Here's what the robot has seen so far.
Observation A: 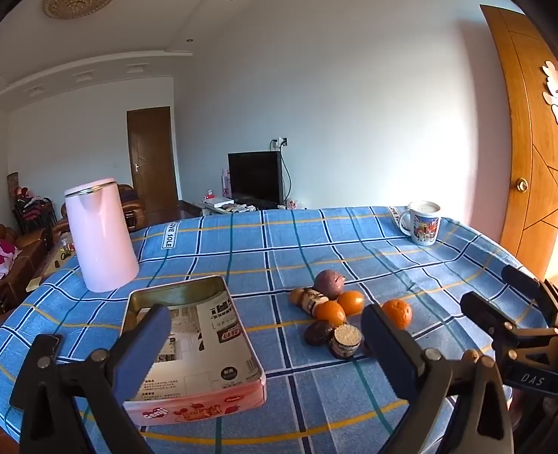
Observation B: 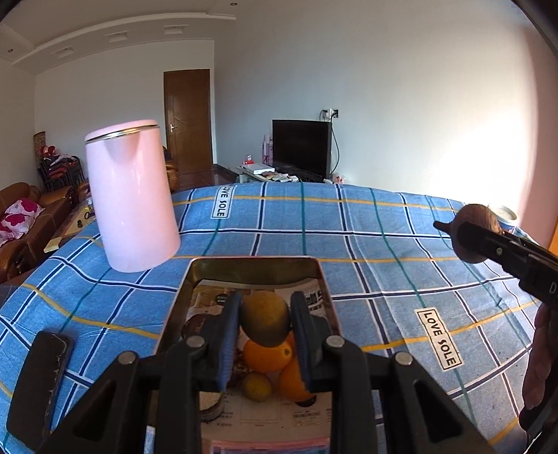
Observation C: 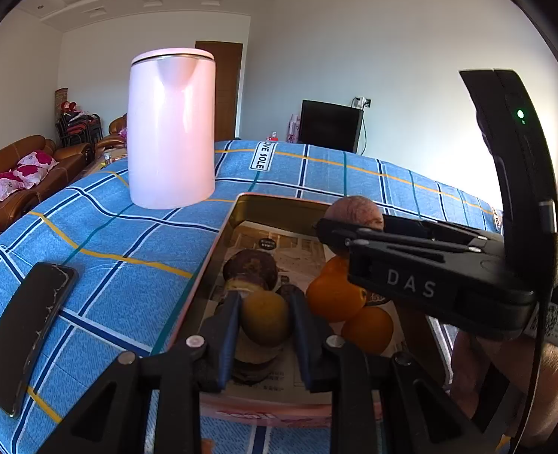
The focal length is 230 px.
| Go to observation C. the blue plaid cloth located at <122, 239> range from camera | 8.2 inches |
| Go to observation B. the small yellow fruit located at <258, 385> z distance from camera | 5.6 inches |
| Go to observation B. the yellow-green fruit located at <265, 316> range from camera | 3.9 inches |
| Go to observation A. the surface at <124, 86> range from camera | 114.4 inches |
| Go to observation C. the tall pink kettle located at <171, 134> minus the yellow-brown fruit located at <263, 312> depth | 5.6 inches |
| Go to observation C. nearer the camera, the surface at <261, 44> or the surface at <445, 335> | the surface at <445, 335> |
